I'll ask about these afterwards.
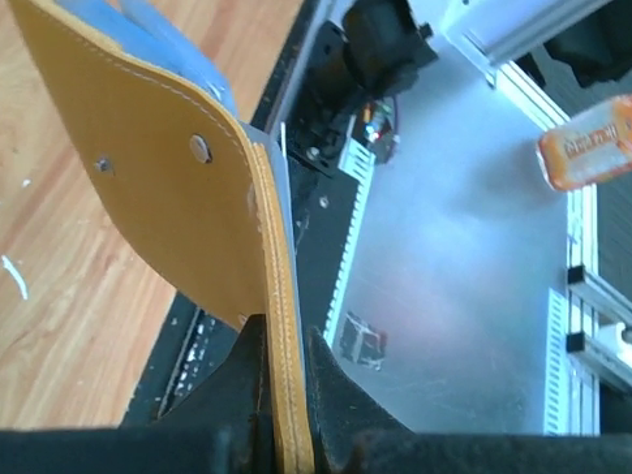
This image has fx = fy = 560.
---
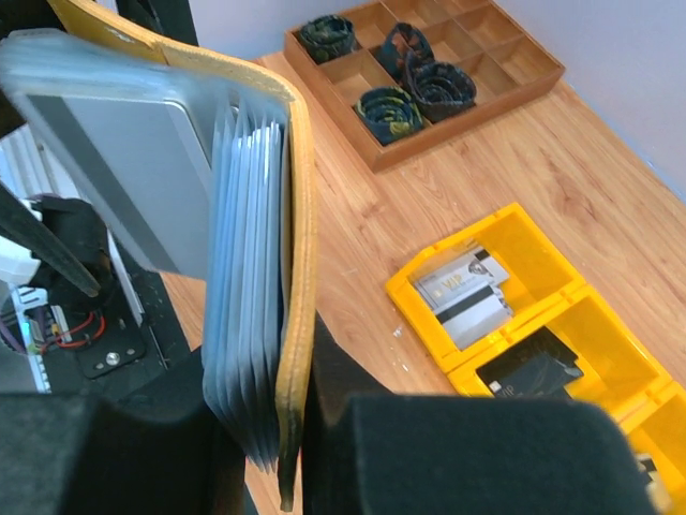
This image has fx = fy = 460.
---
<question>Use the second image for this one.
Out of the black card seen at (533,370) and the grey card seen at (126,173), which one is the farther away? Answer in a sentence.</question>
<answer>It would be the black card.</answer>
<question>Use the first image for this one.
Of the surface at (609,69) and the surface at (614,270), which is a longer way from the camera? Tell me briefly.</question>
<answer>Farther: the surface at (614,270)</answer>
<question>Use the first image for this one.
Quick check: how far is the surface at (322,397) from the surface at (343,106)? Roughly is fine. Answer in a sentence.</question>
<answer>I'd say 0.5 meters.</answer>
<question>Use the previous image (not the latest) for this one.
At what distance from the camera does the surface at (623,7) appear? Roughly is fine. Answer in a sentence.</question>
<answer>Its depth is about 2.3 meters.</answer>
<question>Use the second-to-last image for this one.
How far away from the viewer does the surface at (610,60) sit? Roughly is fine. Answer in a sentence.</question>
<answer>It's 2.3 meters away.</answer>
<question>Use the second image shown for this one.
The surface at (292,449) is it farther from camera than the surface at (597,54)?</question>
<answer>No</answer>
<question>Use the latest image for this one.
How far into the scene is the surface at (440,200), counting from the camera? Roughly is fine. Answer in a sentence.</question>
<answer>I'd say 0.6 meters.</answer>
